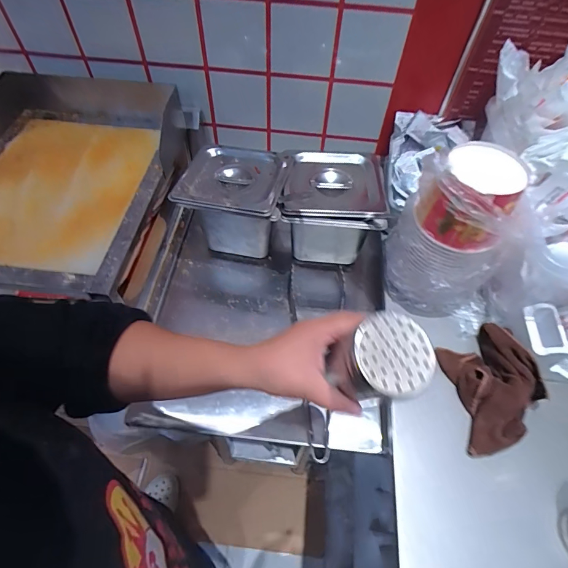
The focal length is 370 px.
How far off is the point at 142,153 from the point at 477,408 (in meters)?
0.701

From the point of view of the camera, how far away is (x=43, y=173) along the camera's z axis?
2.293 ft

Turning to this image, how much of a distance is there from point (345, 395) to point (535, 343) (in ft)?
1.154

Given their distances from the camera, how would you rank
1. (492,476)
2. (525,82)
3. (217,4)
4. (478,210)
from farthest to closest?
(217,4) → (525,82) → (492,476) → (478,210)

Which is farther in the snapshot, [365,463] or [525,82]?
[365,463]

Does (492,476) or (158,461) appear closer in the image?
(492,476)

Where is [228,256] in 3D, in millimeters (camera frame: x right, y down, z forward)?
(-110, -54, 740)

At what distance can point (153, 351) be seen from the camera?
354mm

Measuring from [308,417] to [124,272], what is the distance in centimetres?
42.1

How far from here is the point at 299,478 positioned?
1211 mm

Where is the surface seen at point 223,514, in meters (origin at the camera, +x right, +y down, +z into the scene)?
(-0.188, 0.716, 1.164)

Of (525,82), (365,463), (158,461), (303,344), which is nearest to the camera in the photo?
(303,344)

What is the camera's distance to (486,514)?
489mm

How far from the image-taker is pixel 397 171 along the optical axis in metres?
0.686

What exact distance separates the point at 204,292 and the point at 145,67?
0.448 metres

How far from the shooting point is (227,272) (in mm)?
720

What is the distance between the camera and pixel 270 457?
3.563ft

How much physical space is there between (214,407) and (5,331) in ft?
1.023

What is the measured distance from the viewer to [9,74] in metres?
0.730

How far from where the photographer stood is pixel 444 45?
2.269ft

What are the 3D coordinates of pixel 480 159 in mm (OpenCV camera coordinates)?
(243, -154, 463)

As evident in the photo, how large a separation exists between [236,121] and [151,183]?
28.1 centimetres

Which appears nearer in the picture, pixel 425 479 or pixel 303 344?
pixel 303 344
